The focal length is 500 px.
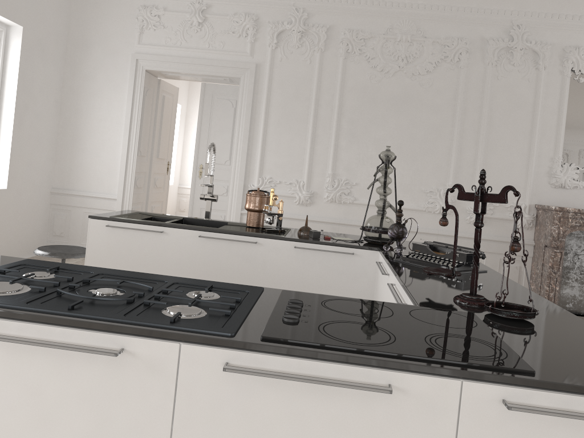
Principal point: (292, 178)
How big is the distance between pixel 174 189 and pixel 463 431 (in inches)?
419

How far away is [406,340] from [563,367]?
1.21ft

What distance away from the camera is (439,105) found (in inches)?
235

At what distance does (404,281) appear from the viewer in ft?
6.87

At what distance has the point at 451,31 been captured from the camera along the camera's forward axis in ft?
19.6

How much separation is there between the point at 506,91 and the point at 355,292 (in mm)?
3903

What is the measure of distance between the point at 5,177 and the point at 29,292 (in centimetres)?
478

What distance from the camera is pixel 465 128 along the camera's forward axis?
595 cm

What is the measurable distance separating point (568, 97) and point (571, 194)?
44.4 inches

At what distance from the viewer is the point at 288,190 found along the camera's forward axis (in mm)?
6111

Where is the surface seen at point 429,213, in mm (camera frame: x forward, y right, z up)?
(5978, 1633, -414)

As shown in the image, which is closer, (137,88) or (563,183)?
(563,183)

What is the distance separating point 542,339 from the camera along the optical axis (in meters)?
1.42

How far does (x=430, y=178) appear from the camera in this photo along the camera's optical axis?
5.99 m

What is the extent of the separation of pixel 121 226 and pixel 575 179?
200 inches

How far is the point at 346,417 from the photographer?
1121mm

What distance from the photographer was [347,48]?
6052mm

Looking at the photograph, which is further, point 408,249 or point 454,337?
point 408,249

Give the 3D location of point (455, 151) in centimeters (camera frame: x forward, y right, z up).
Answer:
(593, 193, 32)

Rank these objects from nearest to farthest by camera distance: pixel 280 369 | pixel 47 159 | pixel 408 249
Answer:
pixel 280 369 < pixel 408 249 < pixel 47 159

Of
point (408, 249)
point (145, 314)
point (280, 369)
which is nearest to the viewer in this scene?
point (280, 369)

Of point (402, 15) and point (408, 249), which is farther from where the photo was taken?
point (402, 15)

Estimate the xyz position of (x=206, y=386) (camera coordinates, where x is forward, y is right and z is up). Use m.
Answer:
(1.15, -0.20, -0.47)
